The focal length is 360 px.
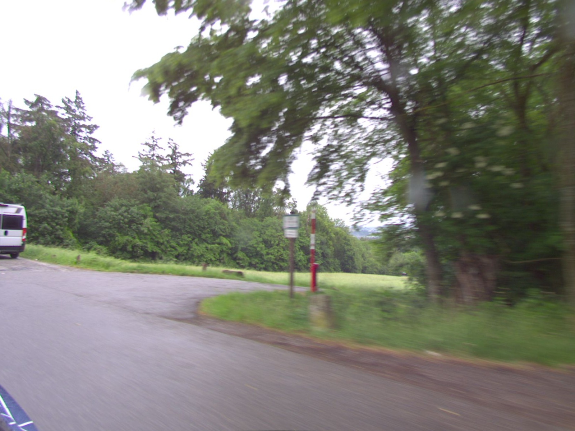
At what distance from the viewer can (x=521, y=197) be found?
24.2 feet

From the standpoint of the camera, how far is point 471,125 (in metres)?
7.92

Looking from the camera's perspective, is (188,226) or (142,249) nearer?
(142,249)

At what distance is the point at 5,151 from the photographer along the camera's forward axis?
4969 cm

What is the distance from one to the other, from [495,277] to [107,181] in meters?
62.8

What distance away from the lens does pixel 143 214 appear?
205 ft

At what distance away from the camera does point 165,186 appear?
217 ft

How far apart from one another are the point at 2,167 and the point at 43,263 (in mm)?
45241

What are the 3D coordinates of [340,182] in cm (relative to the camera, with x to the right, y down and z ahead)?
(191, -116, 1299)

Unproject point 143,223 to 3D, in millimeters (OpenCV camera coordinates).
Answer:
(-24520, 1399, 60472)

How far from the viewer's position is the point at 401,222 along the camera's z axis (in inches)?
692

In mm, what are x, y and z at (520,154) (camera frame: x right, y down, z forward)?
(5945, -1505, 9251)

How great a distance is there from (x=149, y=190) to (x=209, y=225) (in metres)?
14.2

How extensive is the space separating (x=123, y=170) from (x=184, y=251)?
1773 centimetres

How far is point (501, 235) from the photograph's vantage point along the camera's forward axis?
8.43m

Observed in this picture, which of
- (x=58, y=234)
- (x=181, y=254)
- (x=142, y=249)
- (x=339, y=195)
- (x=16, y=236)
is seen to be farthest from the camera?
(x=181, y=254)

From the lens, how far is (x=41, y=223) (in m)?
50.7

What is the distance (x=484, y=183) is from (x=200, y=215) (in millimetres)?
67278

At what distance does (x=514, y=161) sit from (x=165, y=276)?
11.7 meters

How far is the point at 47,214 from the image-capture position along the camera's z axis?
48146 mm

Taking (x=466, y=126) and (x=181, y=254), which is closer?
(x=466, y=126)

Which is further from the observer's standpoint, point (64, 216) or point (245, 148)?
point (64, 216)

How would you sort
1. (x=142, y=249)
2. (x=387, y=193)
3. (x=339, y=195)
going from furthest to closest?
1. (x=142, y=249)
2. (x=387, y=193)
3. (x=339, y=195)
